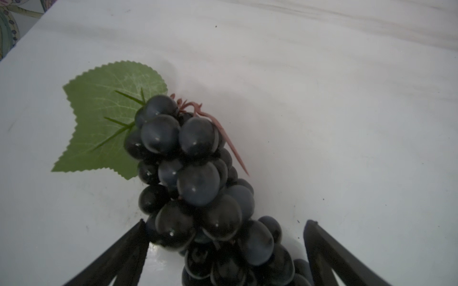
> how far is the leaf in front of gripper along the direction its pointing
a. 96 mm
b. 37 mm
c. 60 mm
b.
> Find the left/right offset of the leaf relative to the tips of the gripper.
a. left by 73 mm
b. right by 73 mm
a.
